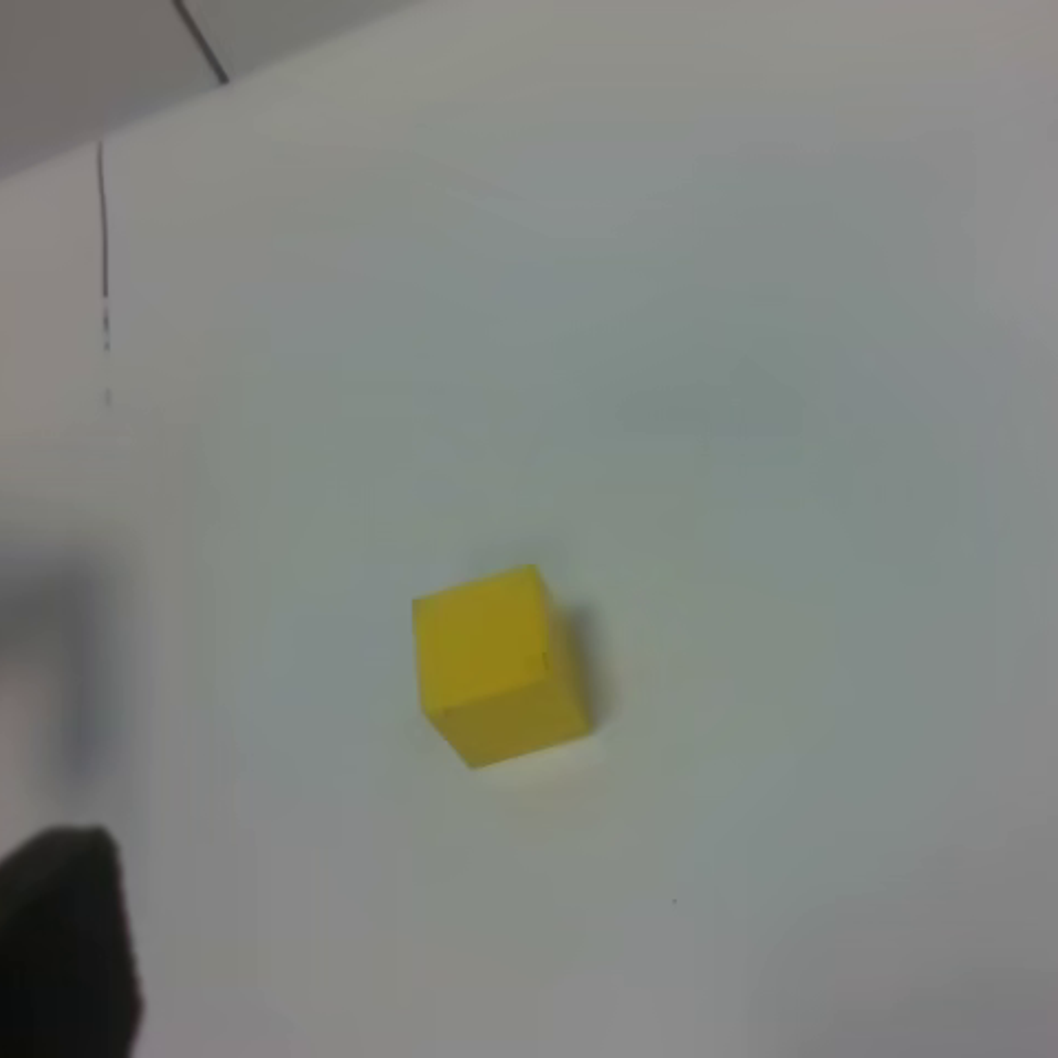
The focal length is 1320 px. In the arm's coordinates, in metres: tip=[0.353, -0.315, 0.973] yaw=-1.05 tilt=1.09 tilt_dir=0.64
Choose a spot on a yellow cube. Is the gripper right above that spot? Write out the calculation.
Yellow cube: pixel (497, 664)
Going straight down, the gripper lands: below the picture
Offset right in the picture ≈ -0.068 m
Offset up in the picture ≈ 0.163 m
Picture right, in the arm's axes = (cos(yaw), sin(yaw)) = (cos(-1.05), sin(-1.05)) = (0.498, -0.867)
Picture up, in the arm's axes = (-sin(yaw), cos(yaw)) = (0.867, 0.498)
Move = offset right × picture right + offset up × picture up = -0.068 × (0.498, -0.867) + 0.163 × (0.867, 0.498) = (0.107, 0.140) m
New position = tip + move = (0.353, -0.315) + (0.107, 0.140) = (0.460, -0.175) m
Length of the move = √(0.107² + 0.140²) = 0.176 m
Lined up (within 0.02 m)? 0.176 ≥ 0.02, so no
